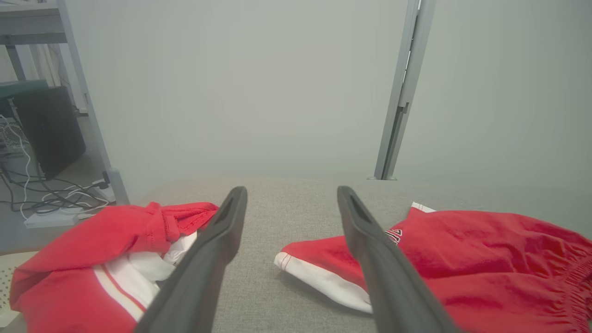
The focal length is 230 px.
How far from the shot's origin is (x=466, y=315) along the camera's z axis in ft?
0.67

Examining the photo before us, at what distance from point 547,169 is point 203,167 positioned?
1.27m

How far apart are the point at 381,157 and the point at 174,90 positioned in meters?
0.72

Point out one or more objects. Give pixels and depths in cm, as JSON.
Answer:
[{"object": "garment", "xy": [486, 258], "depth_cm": 24.6}]

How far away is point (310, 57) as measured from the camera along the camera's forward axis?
65.8 centimetres

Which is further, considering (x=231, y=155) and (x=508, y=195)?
(x=231, y=155)

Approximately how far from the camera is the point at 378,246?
0.238 ft

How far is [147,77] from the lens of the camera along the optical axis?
0.68m

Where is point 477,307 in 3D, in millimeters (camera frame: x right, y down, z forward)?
(178, 129, 212)

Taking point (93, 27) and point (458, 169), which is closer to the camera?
point (93, 27)

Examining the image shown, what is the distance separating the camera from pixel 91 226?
0.24m

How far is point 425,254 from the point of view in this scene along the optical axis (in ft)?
0.80

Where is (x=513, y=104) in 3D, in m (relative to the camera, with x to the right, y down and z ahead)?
(0.703, -0.233, 0.702)

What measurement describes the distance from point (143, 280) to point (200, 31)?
0.67 meters

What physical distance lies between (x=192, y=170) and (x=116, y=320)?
69.2cm

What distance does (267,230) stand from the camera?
0.33m

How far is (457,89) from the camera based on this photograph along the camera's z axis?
69.3cm

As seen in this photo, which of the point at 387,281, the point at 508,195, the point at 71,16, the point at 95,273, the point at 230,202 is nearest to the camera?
the point at 387,281
